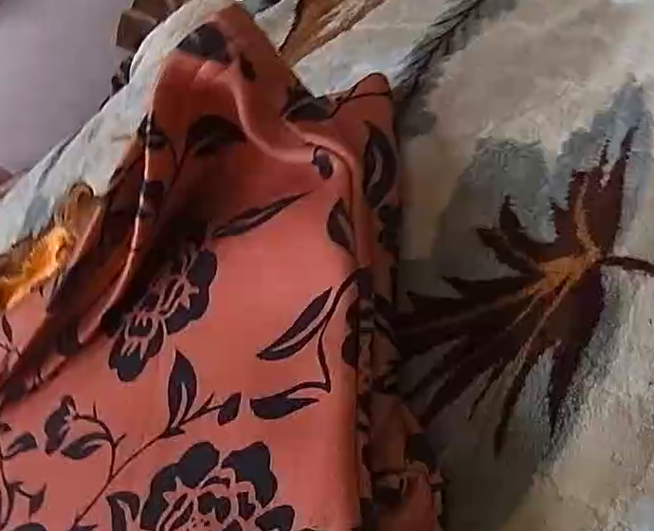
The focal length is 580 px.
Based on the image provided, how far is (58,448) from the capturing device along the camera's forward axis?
0.219 m

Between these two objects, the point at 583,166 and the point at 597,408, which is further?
the point at 583,166

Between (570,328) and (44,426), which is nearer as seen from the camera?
(570,328)

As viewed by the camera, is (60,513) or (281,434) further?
(60,513)

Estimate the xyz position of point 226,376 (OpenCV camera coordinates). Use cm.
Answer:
(-3.2, 3.5, 18.1)

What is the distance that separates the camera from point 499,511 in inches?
5.41

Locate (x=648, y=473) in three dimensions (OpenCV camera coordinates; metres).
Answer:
(0.080, 0.047, 0.121)

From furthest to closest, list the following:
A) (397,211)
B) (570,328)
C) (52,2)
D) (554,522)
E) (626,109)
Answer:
(52,2) → (397,211) → (626,109) → (570,328) → (554,522)

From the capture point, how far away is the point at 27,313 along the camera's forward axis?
0.259 metres

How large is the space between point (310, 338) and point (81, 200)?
24.2 centimetres

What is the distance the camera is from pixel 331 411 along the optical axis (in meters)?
0.150

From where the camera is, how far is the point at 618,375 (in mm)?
138

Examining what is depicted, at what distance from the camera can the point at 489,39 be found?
241mm

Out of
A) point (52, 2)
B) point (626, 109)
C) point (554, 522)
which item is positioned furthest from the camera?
point (52, 2)

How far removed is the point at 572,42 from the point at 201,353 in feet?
0.618

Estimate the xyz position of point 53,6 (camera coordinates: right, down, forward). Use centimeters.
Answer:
(-24.0, -25.0, 45.7)

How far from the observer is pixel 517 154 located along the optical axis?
0.198 metres

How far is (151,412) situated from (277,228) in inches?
3.12

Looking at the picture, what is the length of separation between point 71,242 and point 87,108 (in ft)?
0.782

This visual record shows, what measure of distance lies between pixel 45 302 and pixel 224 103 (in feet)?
0.412

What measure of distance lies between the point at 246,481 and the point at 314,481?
0.075 feet

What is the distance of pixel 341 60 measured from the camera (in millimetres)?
303

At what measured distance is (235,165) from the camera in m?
0.226
